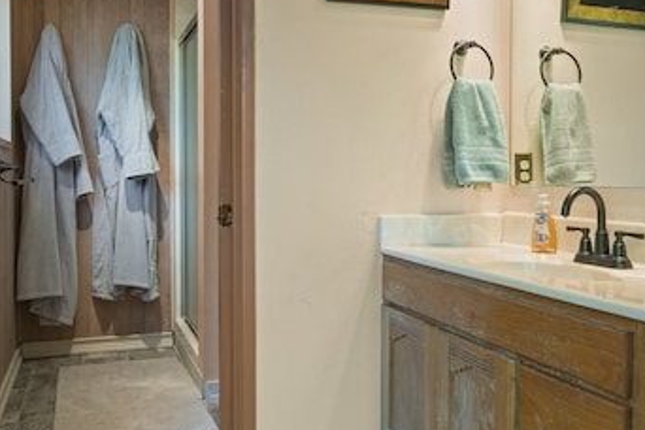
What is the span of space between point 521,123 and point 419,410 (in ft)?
3.50

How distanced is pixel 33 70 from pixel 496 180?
8.22ft

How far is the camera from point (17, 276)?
299 cm

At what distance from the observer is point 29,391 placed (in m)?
2.74

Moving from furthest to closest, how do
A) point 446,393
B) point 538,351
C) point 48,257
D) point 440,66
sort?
point 48,257
point 440,66
point 446,393
point 538,351

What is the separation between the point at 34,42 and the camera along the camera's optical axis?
3.08m

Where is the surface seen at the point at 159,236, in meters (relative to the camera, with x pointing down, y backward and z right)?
(0.13, -3.46, -1.02)

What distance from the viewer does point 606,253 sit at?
1698 millimetres

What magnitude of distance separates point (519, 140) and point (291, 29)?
0.93m

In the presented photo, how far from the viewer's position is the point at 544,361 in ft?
4.38

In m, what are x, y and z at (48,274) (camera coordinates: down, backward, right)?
(0.33, -3.02, -1.52)

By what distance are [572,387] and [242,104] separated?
3.81 ft

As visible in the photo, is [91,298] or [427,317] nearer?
[427,317]

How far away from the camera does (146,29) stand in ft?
11.0

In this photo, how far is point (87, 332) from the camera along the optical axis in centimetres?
335

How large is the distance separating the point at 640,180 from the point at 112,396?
238cm

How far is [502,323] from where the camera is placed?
4.79 feet

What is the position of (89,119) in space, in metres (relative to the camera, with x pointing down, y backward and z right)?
(-0.57, -3.26, -1.40)

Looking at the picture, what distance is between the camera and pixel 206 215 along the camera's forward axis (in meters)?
2.74

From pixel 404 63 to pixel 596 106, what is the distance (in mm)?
616

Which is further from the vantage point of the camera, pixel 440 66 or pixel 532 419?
pixel 440 66

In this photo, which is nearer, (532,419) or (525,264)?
(532,419)

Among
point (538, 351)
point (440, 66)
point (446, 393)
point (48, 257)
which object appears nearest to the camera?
point (538, 351)
